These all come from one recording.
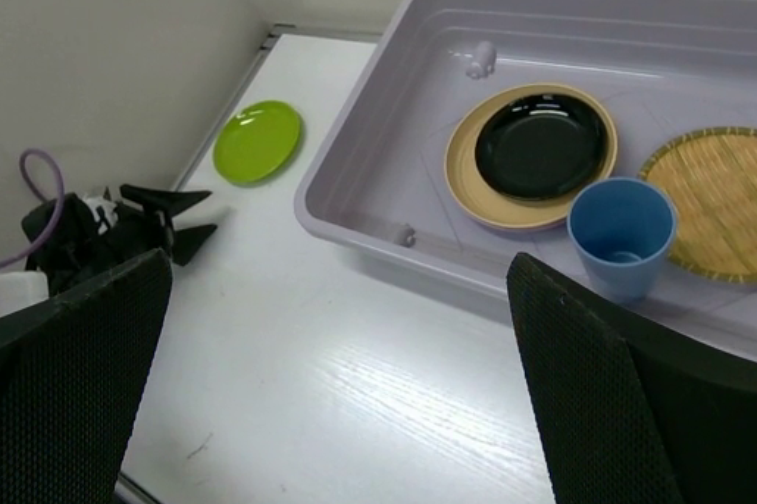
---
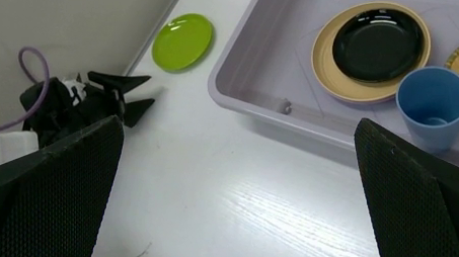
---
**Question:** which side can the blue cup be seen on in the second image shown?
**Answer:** right

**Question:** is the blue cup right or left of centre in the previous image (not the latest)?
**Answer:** right

